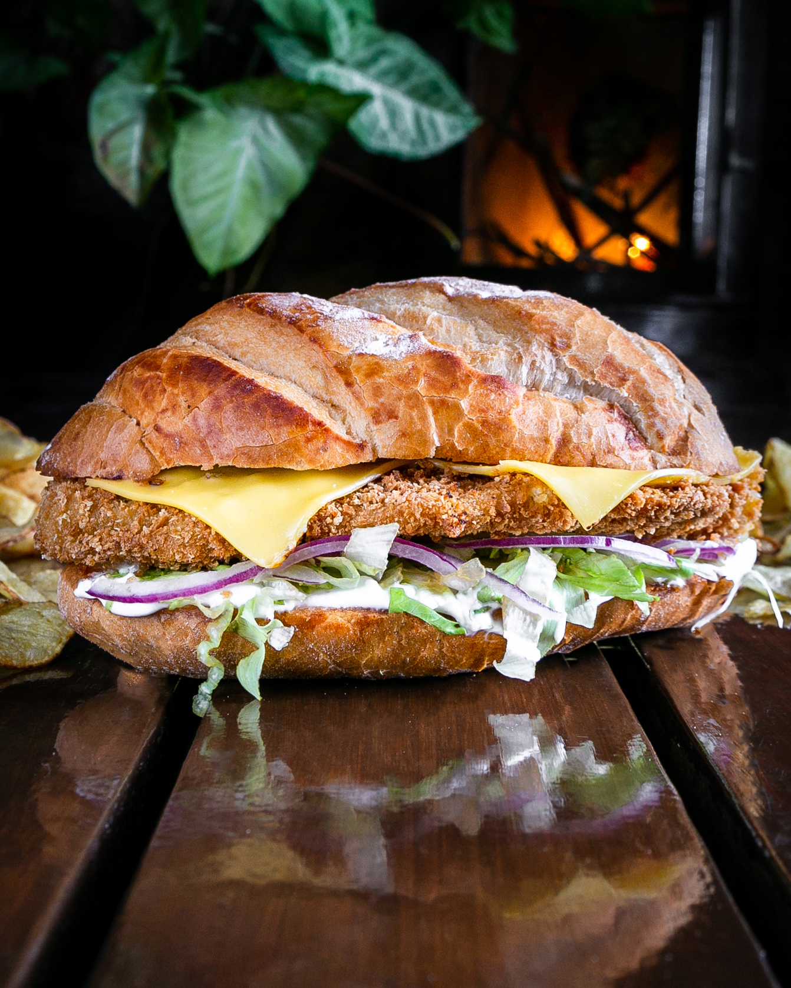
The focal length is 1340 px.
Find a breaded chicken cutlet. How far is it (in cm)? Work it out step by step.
Position in the image: (387, 502)
Edges: (36, 536), (757, 502)
Size in the image = sqrt((757 - 36)^2 + (536 - 502)^2) = 722 px
Physical size: about 19.5 cm
Distance = focal length * physical size / size in the image = 1340 * 19.5 / 722 = 36.2 cm
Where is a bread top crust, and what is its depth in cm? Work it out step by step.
Position in the image: (394, 387)
Edges: (63, 427), (695, 382)
Size in the image = sqrt((695 - 63)^2 + (427 - 382)^2) = 634 px
Physical size: about 17.3 cm
Distance = focal length * physical size / size in the image = 1340 * 17.3 / 634 = 36.6 cm
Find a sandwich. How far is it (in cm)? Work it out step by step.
Position in the image: (391, 490)
Edges: (40, 510), (761, 470)
Size in the image = sqrt((761 - 40)^2 + (510 - 470)^2) = 722 px
Physical size: about 19.5 cm
Distance = focal length * physical size / size in the image = 1340 * 19.5 / 722 = 36.2 cm
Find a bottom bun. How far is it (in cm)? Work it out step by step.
Position in the image: (353, 635)
Edges: (82, 635), (724, 596)
Size in the image = sqrt((724 - 82)^2 + (635 - 596)^2) = 643 px
Physical size: about 17.2 cm
Distance = focal length * physical size / size in the image = 1340 * 17.2 / 643 = 35.8 cm
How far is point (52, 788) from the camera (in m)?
0.302
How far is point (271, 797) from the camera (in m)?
0.298
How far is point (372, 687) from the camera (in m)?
0.360
